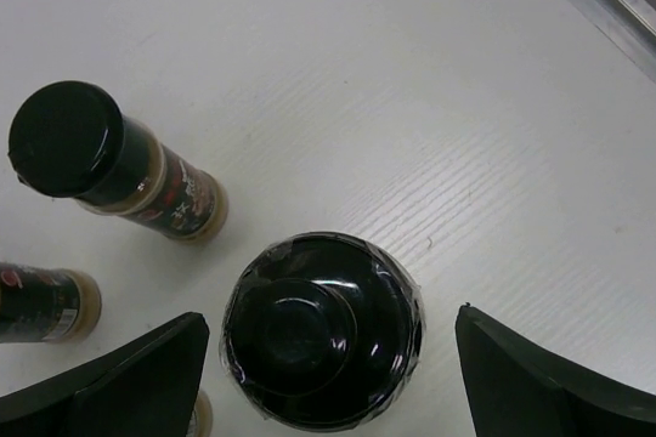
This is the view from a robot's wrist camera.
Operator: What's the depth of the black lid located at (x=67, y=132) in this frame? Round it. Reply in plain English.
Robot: About 6 inches from the camera.
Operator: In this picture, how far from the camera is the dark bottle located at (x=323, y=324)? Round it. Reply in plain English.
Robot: Around 4 inches.
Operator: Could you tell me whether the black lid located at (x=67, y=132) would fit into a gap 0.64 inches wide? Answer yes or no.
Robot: No
